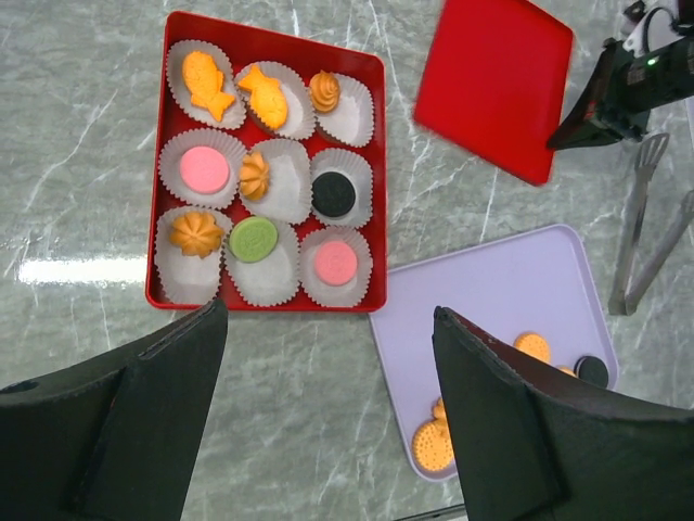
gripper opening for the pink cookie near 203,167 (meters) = 0.042
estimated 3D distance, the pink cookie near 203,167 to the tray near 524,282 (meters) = 0.382
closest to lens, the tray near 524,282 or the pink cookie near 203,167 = pink cookie
